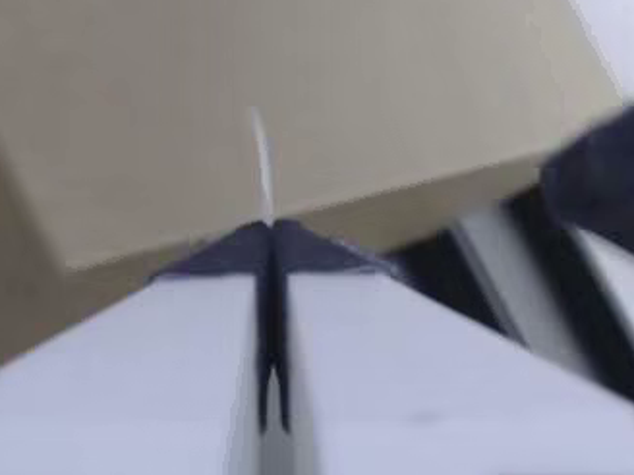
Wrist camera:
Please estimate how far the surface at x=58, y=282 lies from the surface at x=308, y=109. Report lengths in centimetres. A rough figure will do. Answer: 11 cm
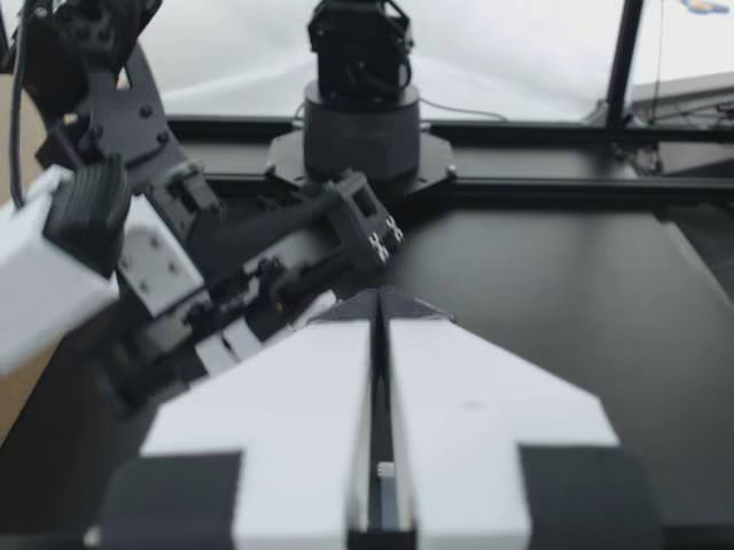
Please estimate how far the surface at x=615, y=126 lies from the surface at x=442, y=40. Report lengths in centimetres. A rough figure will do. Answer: 29 cm
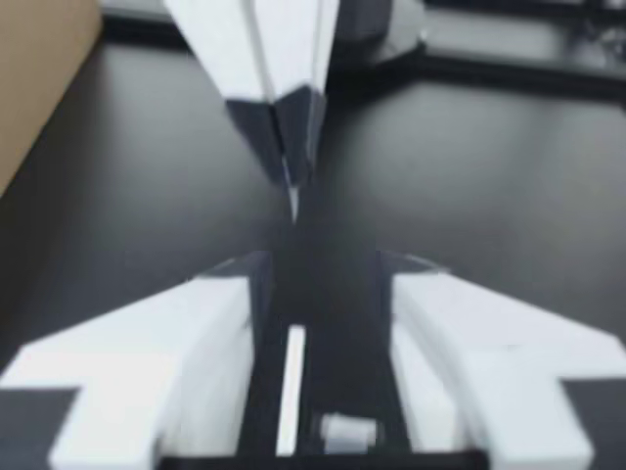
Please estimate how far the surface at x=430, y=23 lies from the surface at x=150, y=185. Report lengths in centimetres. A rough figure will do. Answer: 39 cm
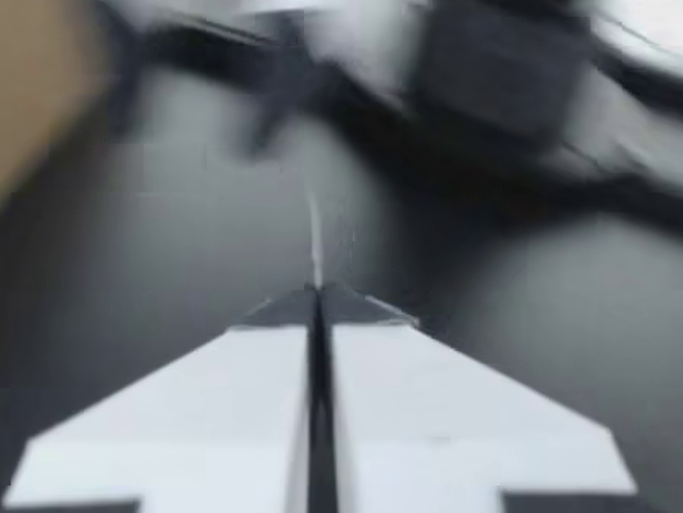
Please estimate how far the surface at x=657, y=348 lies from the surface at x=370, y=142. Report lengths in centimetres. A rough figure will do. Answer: 21 cm
